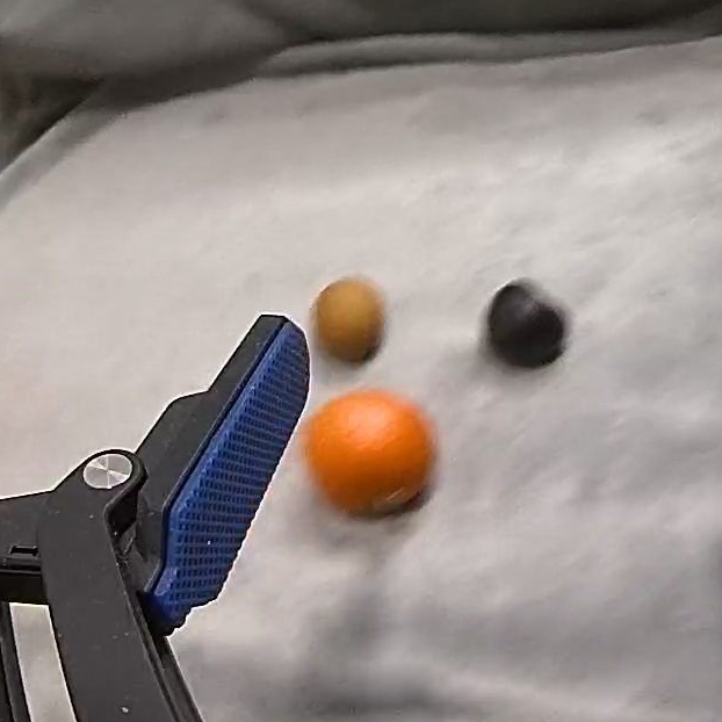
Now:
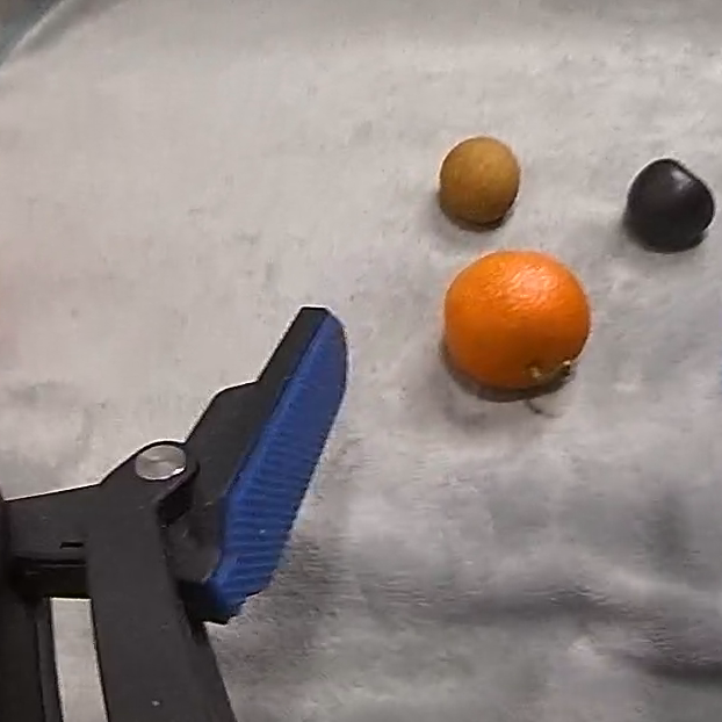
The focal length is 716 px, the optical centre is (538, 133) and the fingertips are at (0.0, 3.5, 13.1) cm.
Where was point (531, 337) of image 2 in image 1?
[367, 471]
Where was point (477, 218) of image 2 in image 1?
[348, 355]
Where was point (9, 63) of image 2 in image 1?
out of view
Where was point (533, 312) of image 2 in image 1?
[367, 450]
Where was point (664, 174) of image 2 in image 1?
[508, 301]
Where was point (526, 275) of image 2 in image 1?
[361, 416]
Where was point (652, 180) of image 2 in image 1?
[500, 306]
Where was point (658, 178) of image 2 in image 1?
[503, 304]
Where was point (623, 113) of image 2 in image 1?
[492, 232]
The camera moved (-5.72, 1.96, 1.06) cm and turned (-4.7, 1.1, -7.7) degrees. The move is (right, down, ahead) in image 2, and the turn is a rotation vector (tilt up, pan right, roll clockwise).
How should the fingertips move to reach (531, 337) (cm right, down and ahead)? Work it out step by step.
In image 1: (367, 471)
Lens distortion: too large to triangulate
Estimated depth ≈ 16.6 cm
Right of the camera ≈ -0.2 cm
Down from the camera ≈ 4.9 cm
Offset = (right, down, depth) − fingertips = (-0.2, 4.9, 16.6) − (0.0, 3.5, 13.1) = (-0.2, 1.4, 3.5) cm
Would closing now pinch that exact spot? no
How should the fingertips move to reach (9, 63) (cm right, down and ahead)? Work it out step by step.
In image 1: out of view, so can't triangulate
Estimated depth ≈ 24.8 cm
Right of the camera ≈ -23.0 cm
Down from the camera ≈ -3.1 cm
Offset = (right, down, depth) − fingertips = (-23.0, -3.1, 24.8) − (0.0, 3.5, 13.1) = (-23.0, -6.6, 11.7) cm
Would closing now pinch that exact spot? no
